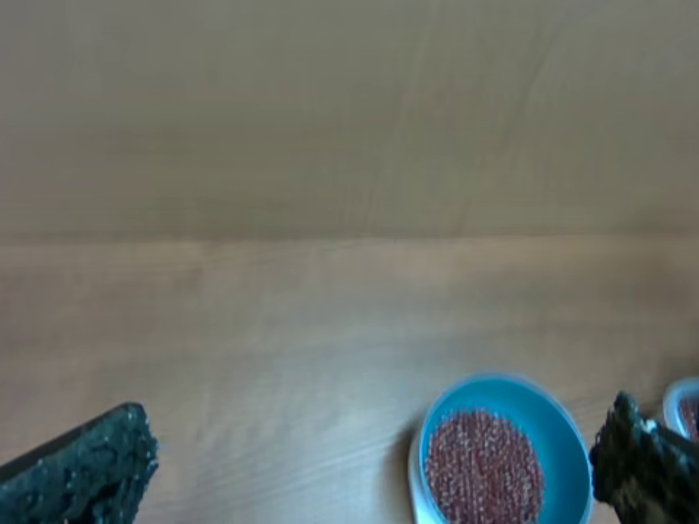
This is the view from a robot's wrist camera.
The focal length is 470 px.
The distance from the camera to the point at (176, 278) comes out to 61.1 cm.
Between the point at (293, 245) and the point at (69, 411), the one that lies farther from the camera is the point at (293, 245).
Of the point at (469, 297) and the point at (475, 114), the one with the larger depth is the point at (469, 297).
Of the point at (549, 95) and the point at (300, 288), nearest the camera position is the point at (549, 95).
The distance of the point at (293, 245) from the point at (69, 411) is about 31.7 cm.
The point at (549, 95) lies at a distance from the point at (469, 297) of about 27.8 cm.
